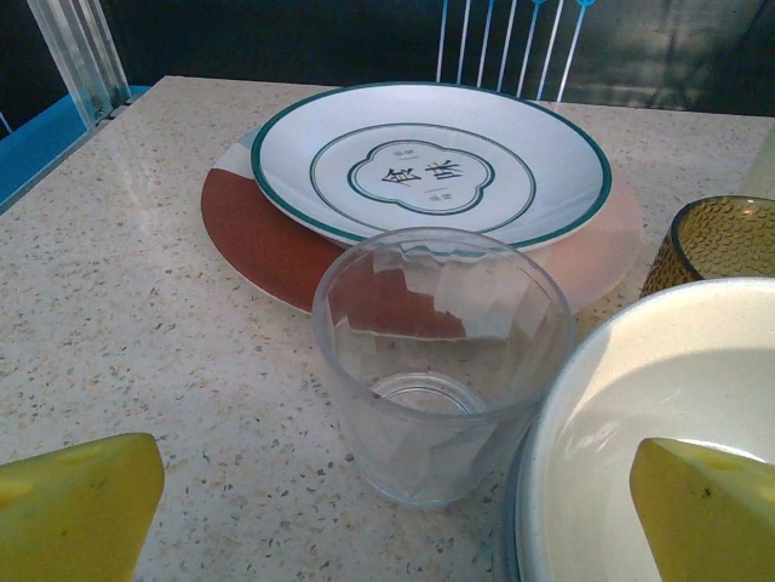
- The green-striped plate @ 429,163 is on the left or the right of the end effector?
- Right.
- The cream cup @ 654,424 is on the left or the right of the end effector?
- Right.
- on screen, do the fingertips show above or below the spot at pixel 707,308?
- Below.
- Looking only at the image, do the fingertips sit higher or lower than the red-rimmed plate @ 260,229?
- Lower.
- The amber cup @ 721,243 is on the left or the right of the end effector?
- Right.
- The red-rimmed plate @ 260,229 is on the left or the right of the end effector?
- Left.
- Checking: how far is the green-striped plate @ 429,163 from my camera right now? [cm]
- 29.2 centimeters.
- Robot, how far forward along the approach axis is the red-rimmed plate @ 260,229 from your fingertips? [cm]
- 15.9 centimeters.
